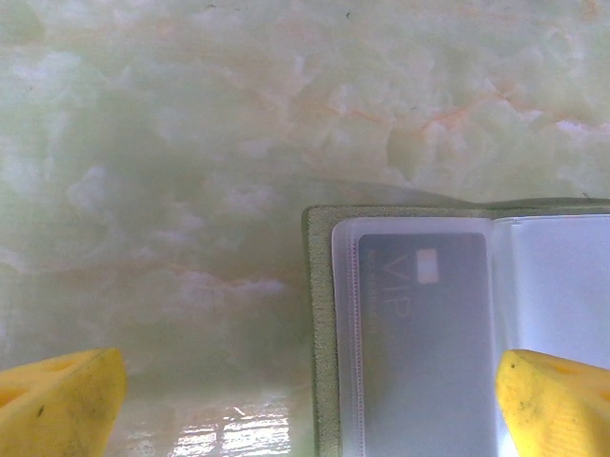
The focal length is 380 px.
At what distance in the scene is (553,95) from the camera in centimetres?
16.3

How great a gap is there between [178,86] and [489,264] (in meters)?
0.128

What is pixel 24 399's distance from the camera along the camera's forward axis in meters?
0.065

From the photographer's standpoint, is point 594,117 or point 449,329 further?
point 594,117

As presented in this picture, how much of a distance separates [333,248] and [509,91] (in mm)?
106

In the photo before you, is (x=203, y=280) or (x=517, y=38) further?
(x=517, y=38)

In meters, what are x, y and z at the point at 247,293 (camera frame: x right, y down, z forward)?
(-0.020, 0.023, 0.129)

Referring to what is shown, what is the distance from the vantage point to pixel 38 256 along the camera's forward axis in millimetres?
115

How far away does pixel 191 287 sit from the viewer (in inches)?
4.91

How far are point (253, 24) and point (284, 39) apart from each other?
1.2 cm

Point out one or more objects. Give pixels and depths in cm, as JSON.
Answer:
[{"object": "black VIP card", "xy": [419, 324], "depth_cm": 12.8}]

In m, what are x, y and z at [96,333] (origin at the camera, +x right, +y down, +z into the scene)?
(-0.066, 0.033, 0.118)

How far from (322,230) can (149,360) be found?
0.071 metres

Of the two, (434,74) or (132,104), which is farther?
(434,74)

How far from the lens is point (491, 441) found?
0.435 ft

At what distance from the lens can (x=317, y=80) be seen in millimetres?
139

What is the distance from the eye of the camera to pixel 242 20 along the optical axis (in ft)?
0.438

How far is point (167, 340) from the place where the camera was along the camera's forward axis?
4.81 inches
